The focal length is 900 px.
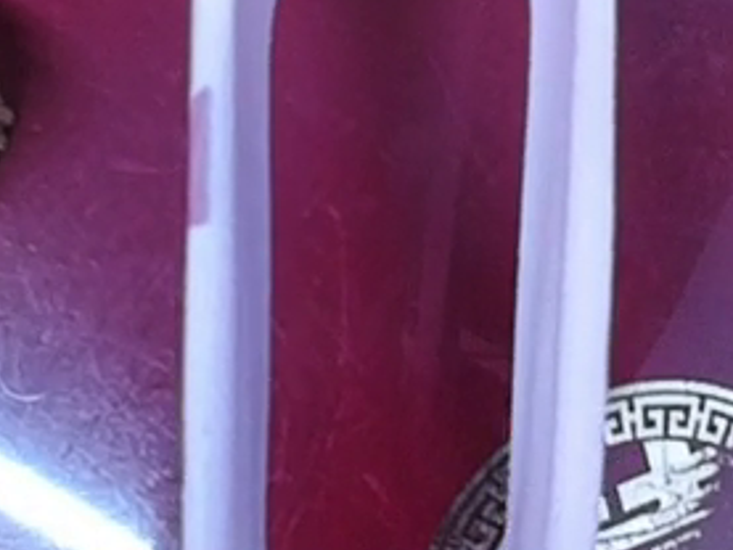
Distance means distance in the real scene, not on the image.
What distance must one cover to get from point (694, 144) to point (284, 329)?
0.062 meters

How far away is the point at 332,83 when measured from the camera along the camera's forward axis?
0.115 meters

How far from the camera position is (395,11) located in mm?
114

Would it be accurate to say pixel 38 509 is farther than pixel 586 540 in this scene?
Yes

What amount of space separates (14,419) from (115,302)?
2.2cm

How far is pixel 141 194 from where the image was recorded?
115 mm

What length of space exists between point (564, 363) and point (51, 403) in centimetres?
7.6

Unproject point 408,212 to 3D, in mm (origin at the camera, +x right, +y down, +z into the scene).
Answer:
(6, -8, 117)

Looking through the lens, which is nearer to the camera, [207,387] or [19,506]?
[207,387]

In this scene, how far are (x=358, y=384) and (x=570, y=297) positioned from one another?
0.053 m

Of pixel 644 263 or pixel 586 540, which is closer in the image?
pixel 586 540

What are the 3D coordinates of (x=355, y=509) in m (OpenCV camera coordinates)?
(-0.001, 0.032, 0.122)

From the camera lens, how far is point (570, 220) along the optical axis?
7.1cm

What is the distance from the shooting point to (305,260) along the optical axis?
0.385 ft

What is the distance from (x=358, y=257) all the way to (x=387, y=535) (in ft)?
0.128

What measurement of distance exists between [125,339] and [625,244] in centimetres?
6.9

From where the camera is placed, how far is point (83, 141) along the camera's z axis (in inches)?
4.47

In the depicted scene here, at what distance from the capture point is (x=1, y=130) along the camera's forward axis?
10.9 cm

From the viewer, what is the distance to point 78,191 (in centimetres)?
11.4

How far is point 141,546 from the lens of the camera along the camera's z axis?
0.120 metres

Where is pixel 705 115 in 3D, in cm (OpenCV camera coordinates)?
(4.7, -2.3, 11.8)
